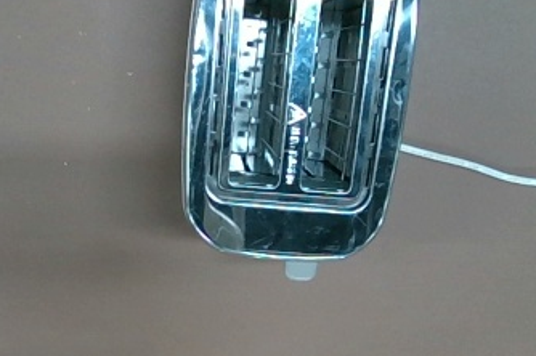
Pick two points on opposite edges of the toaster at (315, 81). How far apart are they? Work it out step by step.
Physical size ≈ 15.5 cm
Edges: (187, 67), (407, 91)
Size in the image = √((407 - 187)² + (91 - 67)²) = 221 px
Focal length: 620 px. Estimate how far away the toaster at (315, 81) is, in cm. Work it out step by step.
Distance from the camera = focal length · physical size / size in the image = 620 · 15.5 / 221 = 43.5 cm
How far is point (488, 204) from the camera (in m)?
0.632
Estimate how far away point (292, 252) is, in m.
0.459
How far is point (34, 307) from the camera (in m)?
0.662
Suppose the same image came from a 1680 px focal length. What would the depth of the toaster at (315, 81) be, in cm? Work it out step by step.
Distance from the camera = focal length · physical size / size in the image = 1680 · 15.5 / 221 = 117.8 cm
